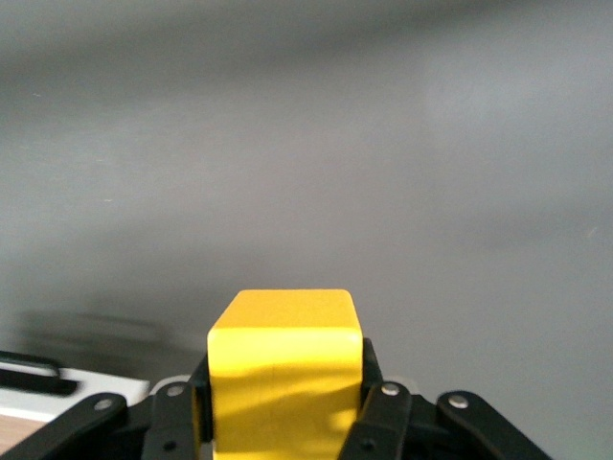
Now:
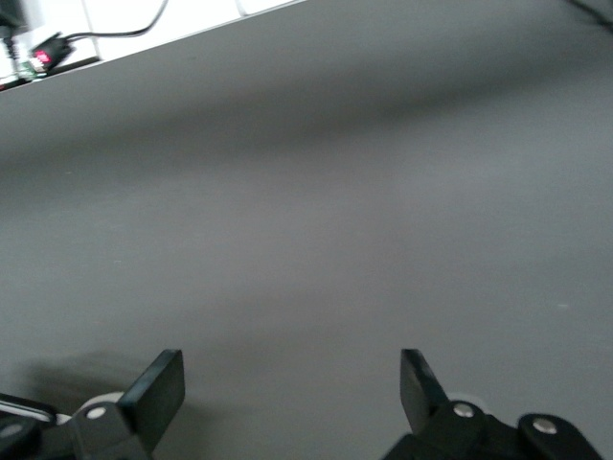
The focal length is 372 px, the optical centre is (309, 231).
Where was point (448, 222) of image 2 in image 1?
[481, 143]
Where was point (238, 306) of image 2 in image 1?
[252, 243]
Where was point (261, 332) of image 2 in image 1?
[278, 270]
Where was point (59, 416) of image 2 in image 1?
[65, 370]
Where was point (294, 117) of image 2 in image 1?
[311, 21]
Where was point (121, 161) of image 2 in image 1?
[102, 79]
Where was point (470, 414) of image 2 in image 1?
on the gripper
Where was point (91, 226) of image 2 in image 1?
[72, 160]
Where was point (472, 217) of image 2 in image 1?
[507, 136]
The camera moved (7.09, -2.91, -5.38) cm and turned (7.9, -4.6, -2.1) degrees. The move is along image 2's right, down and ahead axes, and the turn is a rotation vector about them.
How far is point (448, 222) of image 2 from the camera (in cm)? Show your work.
In image 1: (481, 143)
Lens distortion: small
Corrected for the turn = (481, 143) rotated by (-7.9, 4.6, 2.1) degrees = (517, 200)
Parallax in x = 517 - 448 = 69 px
Pixels from centre = 517 - 309 = 208 px
Depth = (focal length * move right - pixels from centre * move ahead) / parallax = (372 * 7.09 - 208 * (-5.38)) / 69 = (2637.48 - (-1119.04)) / 69 = 3756.52 / 69 = 54.4 cm
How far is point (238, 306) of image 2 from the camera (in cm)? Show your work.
In image 1: (252, 243)
Lens distortion: small
Corrected for the turn = (252, 243) rotated by (-7.9, 4.6, 2.1) degrees = (280, 293)
Parallax in x = 280 - 238 = 42 px
Pixels from centre = 280 - 309 = -29 px
Depth = (focal length * move right - pixels from centre * move ahead) / parallax = (372 * 7.09 - (-29) * (-5.38)) / 42 = (2637.48 - 156.02) / 42 = 2481.46 / 42 = 59.1 cm
